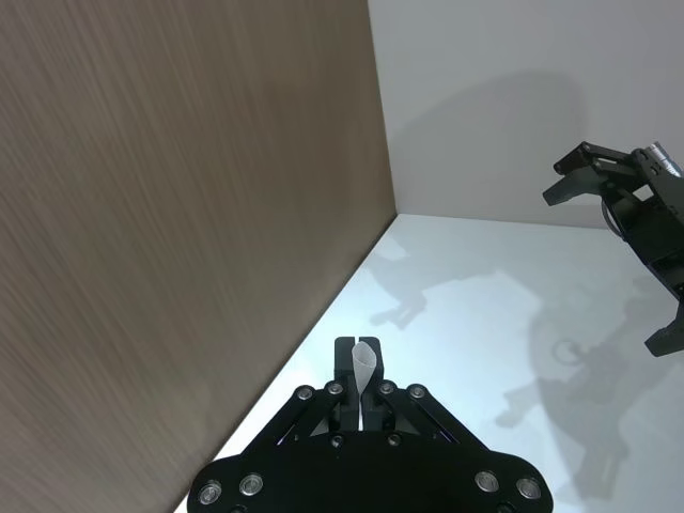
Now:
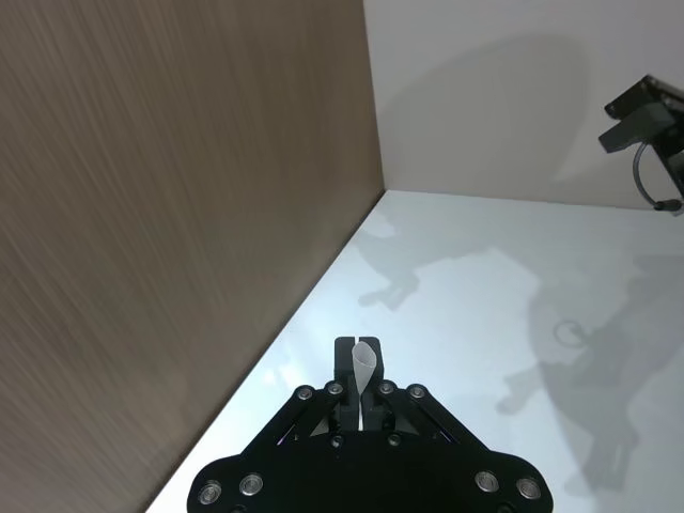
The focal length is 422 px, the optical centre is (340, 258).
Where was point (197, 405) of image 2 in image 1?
[220, 415]
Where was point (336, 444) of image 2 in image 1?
on the gripper
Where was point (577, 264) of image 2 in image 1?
[577, 286]
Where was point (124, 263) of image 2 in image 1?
[161, 287]
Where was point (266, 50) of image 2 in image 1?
[285, 95]
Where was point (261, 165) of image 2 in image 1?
[280, 196]
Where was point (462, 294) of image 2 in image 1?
[467, 314]
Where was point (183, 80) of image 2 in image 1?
[213, 127]
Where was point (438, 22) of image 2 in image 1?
[443, 61]
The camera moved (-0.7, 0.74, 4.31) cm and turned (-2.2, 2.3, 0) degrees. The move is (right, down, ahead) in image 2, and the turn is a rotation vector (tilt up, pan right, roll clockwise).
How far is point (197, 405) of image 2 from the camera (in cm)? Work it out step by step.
In image 1: (220, 415)
Lens distortion: small
With the camera's turn undone = (220, 415) rotated by (2.2, -2.3, 0) degrees = (203, 399)
Shift in x = 203 - 197 = 6 px, too small to triangulate
Depth by eye: about 42.8 cm
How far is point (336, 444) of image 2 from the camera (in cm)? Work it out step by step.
In image 1: it moves with the camera, so can't triangulate
Depth by eye: about 13.3 cm
